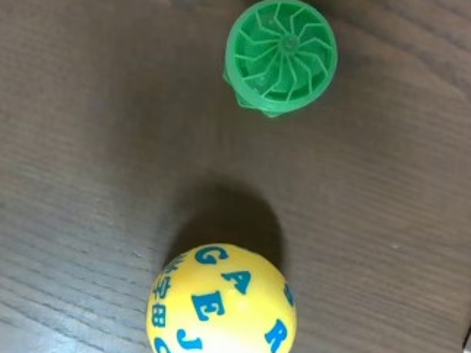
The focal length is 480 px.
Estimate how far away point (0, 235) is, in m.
0.24
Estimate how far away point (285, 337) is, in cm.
19.3
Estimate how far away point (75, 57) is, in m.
0.24
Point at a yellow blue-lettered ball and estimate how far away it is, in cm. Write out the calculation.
Pixel: (221, 302)
Edges: (147, 318), (294, 318)
Apparent span = 294 - 147 = 147 px
True span ~ 6.1 cm
Distance from the camera = focal length * true span / apparent span = 480 * 6.1 / 147 = 19.9 cm
